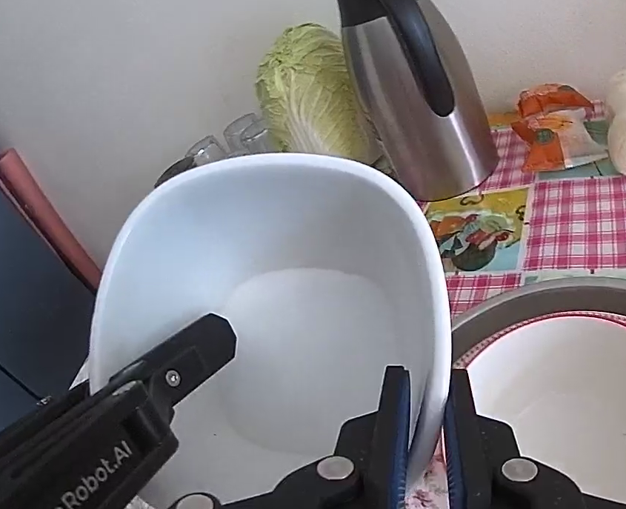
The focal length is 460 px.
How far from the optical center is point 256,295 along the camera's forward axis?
17.5 centimetres

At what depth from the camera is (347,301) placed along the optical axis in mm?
164

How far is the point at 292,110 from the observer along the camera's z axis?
0.521 m

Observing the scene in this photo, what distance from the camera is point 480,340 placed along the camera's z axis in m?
0.265

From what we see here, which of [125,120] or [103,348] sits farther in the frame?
[125,120]

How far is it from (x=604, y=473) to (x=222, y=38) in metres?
0.770

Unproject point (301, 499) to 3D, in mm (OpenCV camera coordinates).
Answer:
(-4, 41, 68)

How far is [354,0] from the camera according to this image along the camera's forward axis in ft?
1.268

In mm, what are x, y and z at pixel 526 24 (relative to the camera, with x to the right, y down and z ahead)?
(257, -300, 482)

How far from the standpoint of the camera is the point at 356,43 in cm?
41.7

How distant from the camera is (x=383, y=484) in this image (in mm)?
72

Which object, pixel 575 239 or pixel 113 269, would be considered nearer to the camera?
pixel 113 269

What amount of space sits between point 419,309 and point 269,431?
84mm

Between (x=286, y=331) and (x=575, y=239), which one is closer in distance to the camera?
(x=286, y=331)

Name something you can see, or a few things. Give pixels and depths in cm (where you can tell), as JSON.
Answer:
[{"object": "flower-rimmed plate", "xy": [589, 428]}, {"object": "snack packet", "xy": [552, 124], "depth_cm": 40.8}]

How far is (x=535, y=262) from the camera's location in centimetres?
35.2

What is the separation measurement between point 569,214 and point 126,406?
0.394m

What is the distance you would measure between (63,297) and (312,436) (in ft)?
4.928
